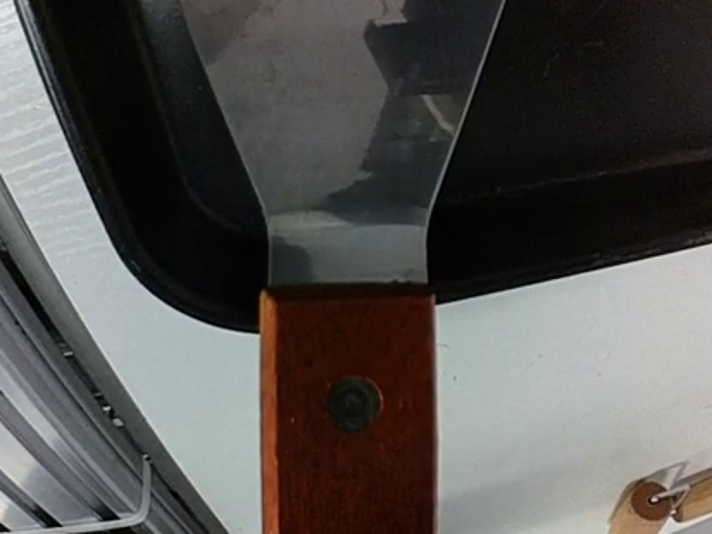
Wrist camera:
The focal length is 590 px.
1. For this image, determine the depth of the spatula located at [345, 76]. (in mm) Use a full sentence.
The camera depth at the spatula located at [345, 76] is 70 millimeters.
2. Which one's nearer, point [273, 533] or point [149, 283]? Use a full sentence.
For point [273, 533] versus point [149, 283], closer to the camera is point [273, 533].
3. From the camera's viewpoint, is point [481, 298] closer in than point [642, 130]? Return a boolean.
false
4. Tell me: point [85, 124] or point [705, 452], which is nearer the camera? Use a full sentence.
Comparing point [85, 124] and point [705, 452], the smaller distance from the camera belongs to point [85, 124].
